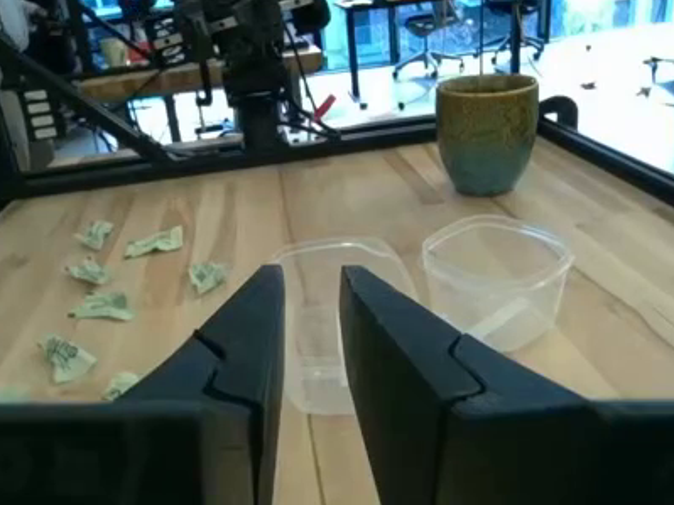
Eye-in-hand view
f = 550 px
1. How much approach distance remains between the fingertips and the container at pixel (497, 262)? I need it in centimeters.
31.0 cm
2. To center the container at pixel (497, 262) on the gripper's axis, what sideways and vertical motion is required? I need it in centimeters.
17.4 cm to the right and 15.1 cm down
